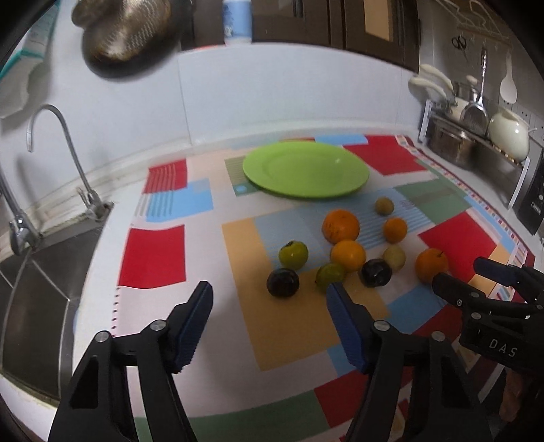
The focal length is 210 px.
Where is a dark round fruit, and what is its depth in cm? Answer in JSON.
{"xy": [282, 283], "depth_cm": 17.5}
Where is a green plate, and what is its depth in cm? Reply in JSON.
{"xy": [305, 169], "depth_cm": 35.8}
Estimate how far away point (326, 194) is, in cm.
27.6
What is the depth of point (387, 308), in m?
0.17
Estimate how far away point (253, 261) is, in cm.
22.0
